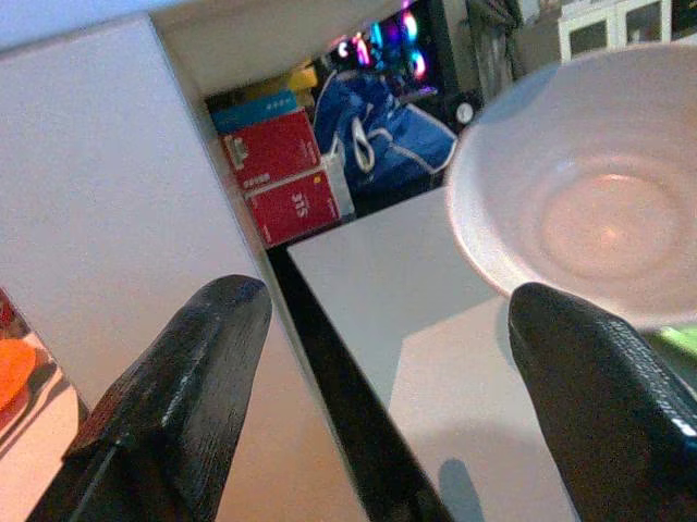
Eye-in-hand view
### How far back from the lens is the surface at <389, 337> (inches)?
16.5 in

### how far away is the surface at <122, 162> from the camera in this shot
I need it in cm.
15.6 cm

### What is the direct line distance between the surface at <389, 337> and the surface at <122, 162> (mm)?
308 mm

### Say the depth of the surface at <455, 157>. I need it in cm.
26.1 cm

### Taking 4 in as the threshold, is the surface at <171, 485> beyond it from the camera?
No

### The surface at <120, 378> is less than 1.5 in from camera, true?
No

